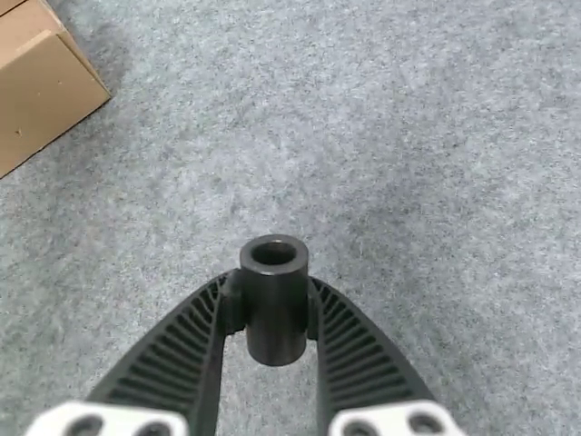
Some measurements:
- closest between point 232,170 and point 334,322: point 334,322
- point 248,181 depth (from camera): 276mm
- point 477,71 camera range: 282mm
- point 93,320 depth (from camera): 253mm
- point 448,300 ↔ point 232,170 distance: 160mm
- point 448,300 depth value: 225mm
